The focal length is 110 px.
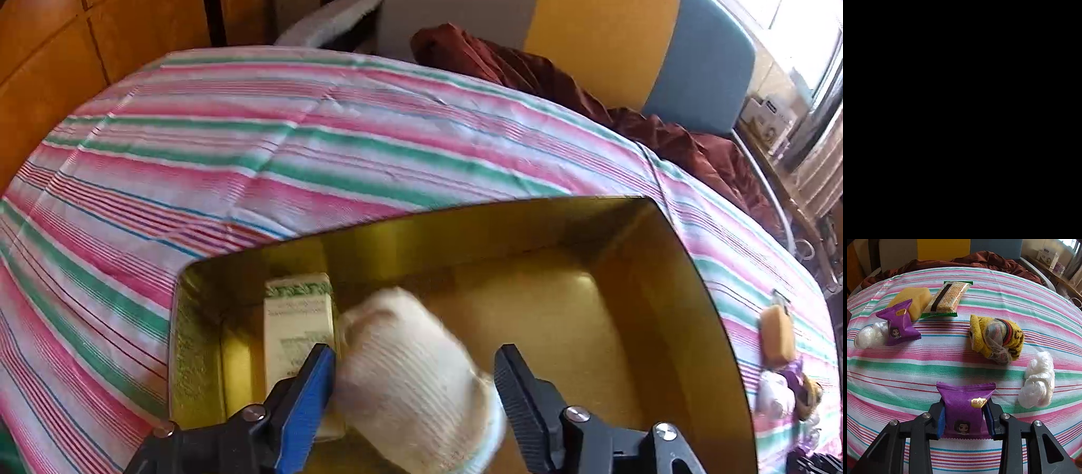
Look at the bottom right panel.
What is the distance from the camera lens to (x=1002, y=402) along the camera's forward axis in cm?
11.8

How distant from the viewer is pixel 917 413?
10.7cm

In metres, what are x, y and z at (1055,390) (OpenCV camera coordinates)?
(0.142, 0.050, 0.124)

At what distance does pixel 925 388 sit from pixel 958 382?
0.040 m

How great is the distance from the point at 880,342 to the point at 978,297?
0.189 m

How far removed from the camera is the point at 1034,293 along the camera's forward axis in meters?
0.235

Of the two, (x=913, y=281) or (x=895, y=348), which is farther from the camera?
(x=913, y=281)

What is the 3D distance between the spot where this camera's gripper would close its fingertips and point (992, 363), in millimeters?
54

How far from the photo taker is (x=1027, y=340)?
16.0 cm

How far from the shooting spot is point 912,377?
0.125 m

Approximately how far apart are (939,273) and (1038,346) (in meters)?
0.307

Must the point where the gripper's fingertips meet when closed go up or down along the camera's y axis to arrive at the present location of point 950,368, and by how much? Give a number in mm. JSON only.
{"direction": "up", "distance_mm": 33}

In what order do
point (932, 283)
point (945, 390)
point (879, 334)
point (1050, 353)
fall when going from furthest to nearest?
point (932, 283) > point (1050, 353) > point (879, 334) > point (945, 390)

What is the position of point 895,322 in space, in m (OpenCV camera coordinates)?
(-0.087, -0.044, 0.116)

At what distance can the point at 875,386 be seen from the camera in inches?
4.52

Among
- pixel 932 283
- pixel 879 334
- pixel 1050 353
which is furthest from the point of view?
pixel 932 283

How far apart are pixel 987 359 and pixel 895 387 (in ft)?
0.408

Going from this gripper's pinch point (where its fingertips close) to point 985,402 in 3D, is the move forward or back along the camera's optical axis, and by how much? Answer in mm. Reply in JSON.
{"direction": "back", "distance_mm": 36}

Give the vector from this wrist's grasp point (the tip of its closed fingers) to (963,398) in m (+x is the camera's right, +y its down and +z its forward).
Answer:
(-0.002, -0.011, -0.035)

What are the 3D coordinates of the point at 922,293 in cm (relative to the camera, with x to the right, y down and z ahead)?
(-6.7, -10.2, 15.0)

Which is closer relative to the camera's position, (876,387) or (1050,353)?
(876,387)

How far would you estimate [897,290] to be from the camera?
0.212 metres

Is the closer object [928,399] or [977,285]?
[928,399]

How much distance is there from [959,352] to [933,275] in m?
0.252

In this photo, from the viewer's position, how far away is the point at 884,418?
3.87 inches

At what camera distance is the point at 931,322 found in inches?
6.47

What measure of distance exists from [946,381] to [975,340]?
0.188 feet
